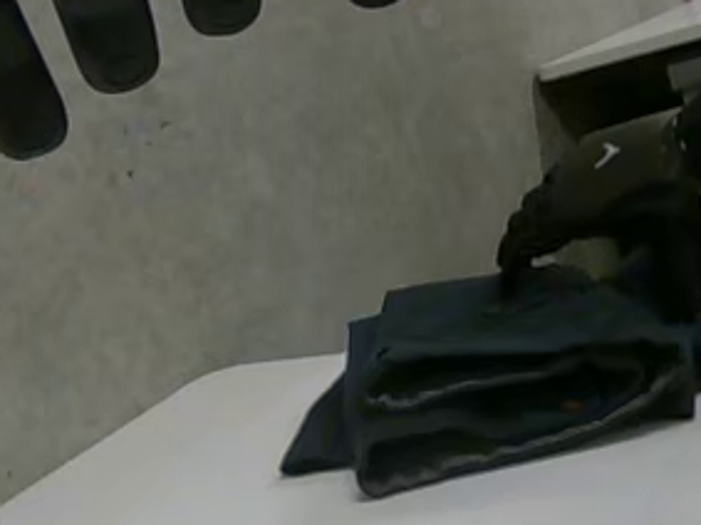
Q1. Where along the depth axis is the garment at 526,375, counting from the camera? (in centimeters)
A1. 54.2 cm

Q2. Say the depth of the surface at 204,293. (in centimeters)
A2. 101.1 cm

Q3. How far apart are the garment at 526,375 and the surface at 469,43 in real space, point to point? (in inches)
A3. 43.4 in

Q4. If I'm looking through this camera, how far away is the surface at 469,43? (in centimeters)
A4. 156.3 cm

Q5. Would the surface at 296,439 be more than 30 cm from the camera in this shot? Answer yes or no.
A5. Yes

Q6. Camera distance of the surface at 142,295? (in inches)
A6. 37.1 in

